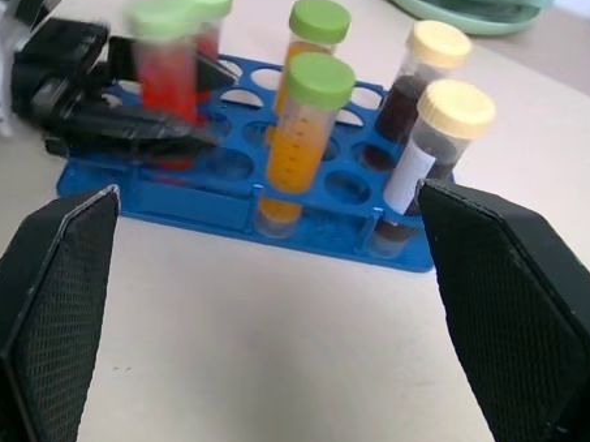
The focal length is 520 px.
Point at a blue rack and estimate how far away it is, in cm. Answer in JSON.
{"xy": [210, 197], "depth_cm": 29.2}
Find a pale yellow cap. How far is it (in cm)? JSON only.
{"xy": [453, 108], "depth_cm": 24.2}
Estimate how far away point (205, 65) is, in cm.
30.5
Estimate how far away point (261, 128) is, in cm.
32.9
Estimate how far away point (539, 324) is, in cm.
6.5
